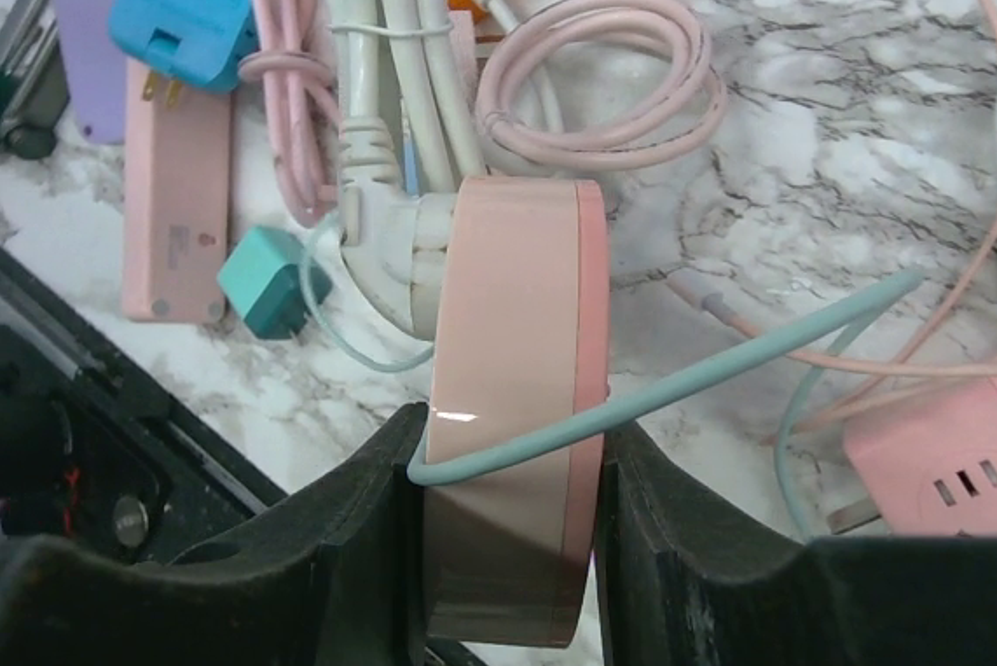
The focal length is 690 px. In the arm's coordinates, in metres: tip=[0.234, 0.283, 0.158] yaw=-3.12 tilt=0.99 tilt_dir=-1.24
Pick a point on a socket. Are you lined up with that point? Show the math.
Socket: at (989, 457)
Spot straight below the gripper: (678, 391)
Offset right in the image ≈ 0.100 m
Offset up in the image ≈ -0.014 m
Image right, in the arm's axes = (cos(yaw), sin(yaw)) = (cos(-3.12), sin(-3.12)) = (-1.000, -0.022)
Image up, in the arm's axes = (-sin(yaw), cos(yaw)) = (0.022, -1.000)
Move = offset right · image right + offset up · image up = 0.100 · (-1.000, -0.022) + (-0.014) · (0.022, -1.000) = (-0.100, 0.012) m
New position = tip + move = (0.234, 0.283) + (-0.100, 0.012) = (0.134, 0.295) m
Distance to move = √((-0.100)² + 0.012²) = 0.101 m
Lined up (within 0.02 m)? 0.101 ≥ 0.02, so no
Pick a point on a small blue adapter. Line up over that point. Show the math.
Small blue adapter: at (182, 18)
Spot straight below the gripper: (678, 391)
Offset right in the image ≈ -0.217 m
Offset up in the image ≈ 0.175 m
Image right, in the arm's axes = (cos(yaw), sin(yaw)) = (cos(-3.12), sin(-3.12)) = (-1.000, -0.022)
Image up, in the arm's axes = (-sin(yaw), cos(yaw)) = (0.022, -1.000)
Move = offset right · image right + offset up · image up = -0.217 · (-1.000, -0.022) + 0.175 · (0.022, -1.000) = (0.221, -0.170) m
New position = tip + move = (0.234, 0.283) + (0.221, -0.170) = (0.455, 0.113) m
Distance to move = √(0.221² + (-0.170)²) = 0.279 m
Lined up to begin with (within 0.02 m)? 0.279 ≥ 0.02, so no
